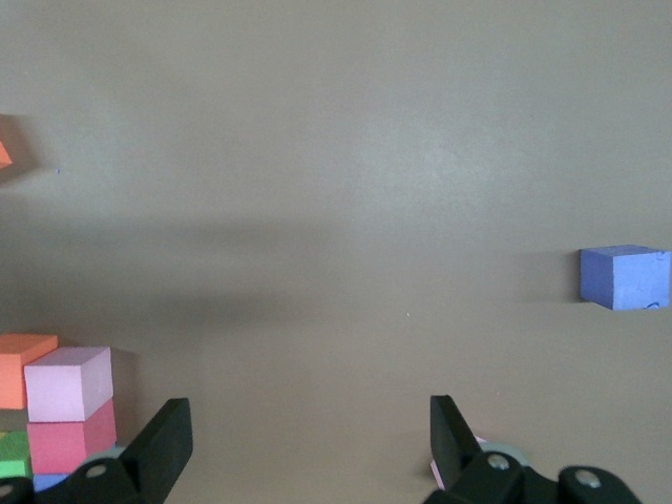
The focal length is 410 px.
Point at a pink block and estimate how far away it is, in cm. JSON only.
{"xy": [68, 382], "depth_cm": 42.7}
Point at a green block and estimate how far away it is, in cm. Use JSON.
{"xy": [17, 459], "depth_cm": 44.4}
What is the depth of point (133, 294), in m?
0.47
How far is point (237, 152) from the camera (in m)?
0.46
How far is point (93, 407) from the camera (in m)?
0.45
